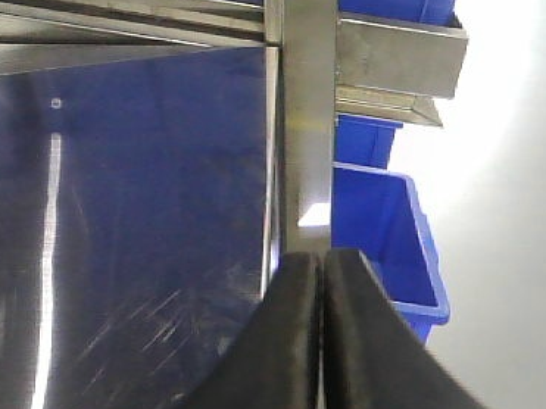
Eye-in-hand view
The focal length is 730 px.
The distance from the camera to the surface at column 356, row 0 is seventy-one centimetres.
The distance between the lens and the surface at column 511, row 206 is one hundred eighty-three centimetres.
The distance from the camera to the surface at column 77, row 63 is sixty centimetres.
